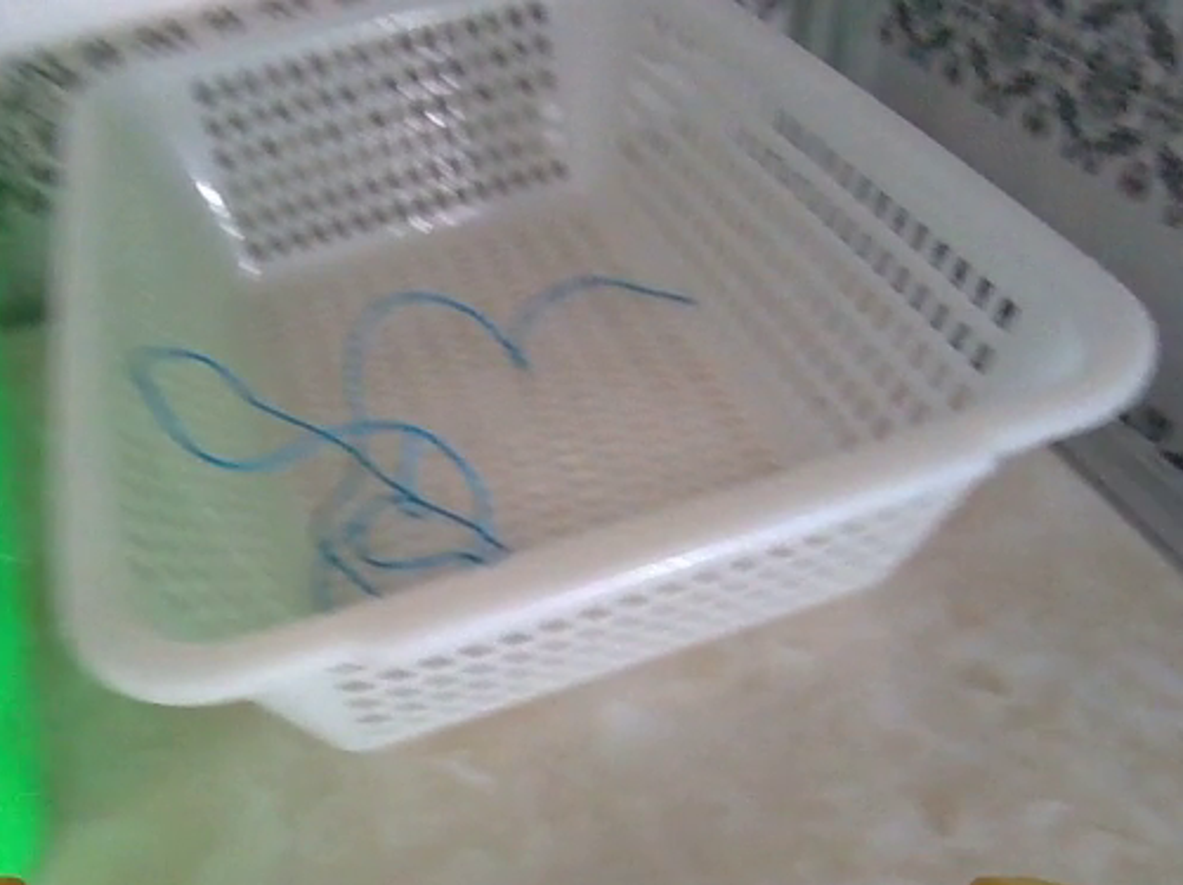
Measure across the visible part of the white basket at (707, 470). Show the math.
Real size ≈ 26.1 cm
Edges: (56, 462), (1009, 202)
Size in the image = √((1009 - 56)² + (462 - 202)²) = 988 px
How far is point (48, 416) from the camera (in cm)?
41.5
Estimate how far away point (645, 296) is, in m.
0.412
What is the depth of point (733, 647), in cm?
29.8
